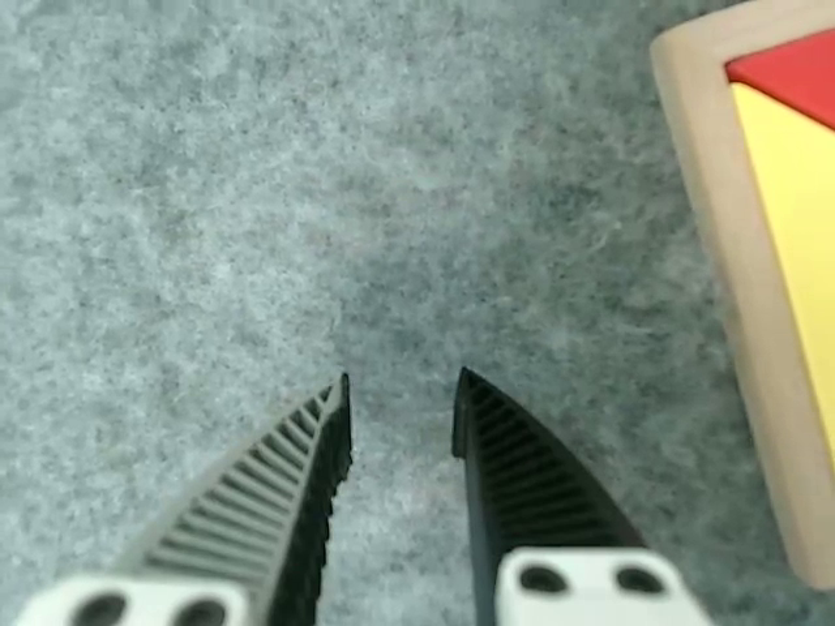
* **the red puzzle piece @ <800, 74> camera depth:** 115 mm
